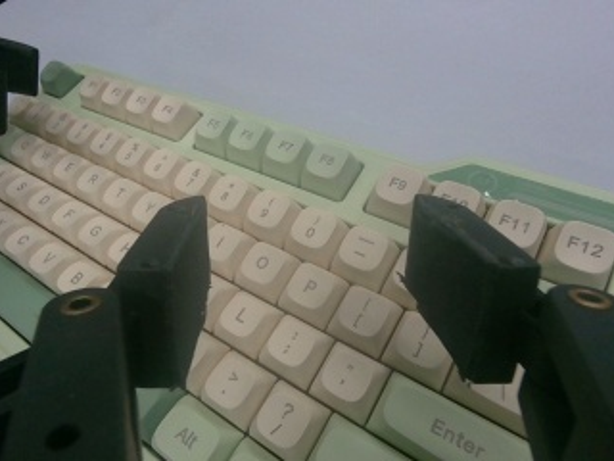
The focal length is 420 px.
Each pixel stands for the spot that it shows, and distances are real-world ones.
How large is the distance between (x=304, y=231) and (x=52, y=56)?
30.0cm

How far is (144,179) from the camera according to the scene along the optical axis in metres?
0.18

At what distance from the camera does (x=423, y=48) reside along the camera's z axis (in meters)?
0.25

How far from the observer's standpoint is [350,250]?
5.41 inches

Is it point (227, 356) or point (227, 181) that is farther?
point (227, 181)

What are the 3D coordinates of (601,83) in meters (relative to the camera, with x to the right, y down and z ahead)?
(0.146, -0.073, 0.216)

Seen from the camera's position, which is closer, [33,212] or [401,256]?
[401,256]

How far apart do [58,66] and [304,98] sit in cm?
14.1

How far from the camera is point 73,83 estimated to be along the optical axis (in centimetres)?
23.1

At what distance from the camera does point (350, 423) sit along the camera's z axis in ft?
0.38

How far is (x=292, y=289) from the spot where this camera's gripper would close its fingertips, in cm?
2.7

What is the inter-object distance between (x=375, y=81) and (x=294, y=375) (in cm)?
18.1

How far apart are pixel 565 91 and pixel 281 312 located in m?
0.19

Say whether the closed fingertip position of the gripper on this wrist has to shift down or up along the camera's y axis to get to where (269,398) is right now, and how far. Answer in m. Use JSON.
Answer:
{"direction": "down", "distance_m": 0.041}

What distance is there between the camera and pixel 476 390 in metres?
0.11

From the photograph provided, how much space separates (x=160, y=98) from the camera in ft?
0.64

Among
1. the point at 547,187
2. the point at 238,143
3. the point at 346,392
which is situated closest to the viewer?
the point at 346,392

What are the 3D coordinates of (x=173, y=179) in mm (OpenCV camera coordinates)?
(-56, -21, 172)

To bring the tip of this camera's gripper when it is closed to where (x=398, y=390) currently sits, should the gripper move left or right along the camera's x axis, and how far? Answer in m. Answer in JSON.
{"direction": "right", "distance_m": 0.023}

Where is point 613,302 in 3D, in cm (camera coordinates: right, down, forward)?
(5.1, 1.2, 7.3)

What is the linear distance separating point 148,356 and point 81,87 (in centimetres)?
19.6

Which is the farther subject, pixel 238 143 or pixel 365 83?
pixel 365 83

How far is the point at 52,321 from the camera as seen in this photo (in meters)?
0.06

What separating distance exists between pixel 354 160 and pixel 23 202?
5.79 inches

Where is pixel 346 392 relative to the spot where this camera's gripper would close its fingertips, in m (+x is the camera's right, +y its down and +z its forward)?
(0.009, 0.038, 0.003)

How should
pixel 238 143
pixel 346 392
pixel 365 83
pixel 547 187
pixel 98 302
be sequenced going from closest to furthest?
pixel 98 302, pixel 346 392, pixel 547 187, pixel 238 143, pixel 365 83

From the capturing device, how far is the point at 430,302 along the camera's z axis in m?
0.10
